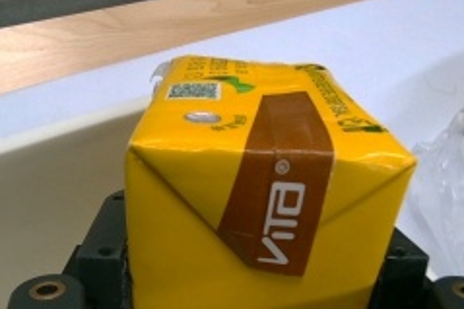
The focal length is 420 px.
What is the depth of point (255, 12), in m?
0.34
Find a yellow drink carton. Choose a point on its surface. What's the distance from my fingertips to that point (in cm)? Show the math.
Where the fingertips would meet: pixel (226, 239), depth ≈ 11.2 cm
Yellow drink carton: pixel (257, 245), depth ≈ 6.9 cm
Forward = object depth - fingertip depth = 6.9 - 11.2 = -4.3 cm
Right of the fingertips ≈ 0.1 cm
Down from the fingertips ≈ -0.2 cm
Distance = sqrt(forward^2 + right^2 + down^2) = sqrt((-4.3)^2 + 0.1^2 + (-0.2)^2) = 4.3 cm
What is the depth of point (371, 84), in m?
0.29
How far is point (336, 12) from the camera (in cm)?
33.1
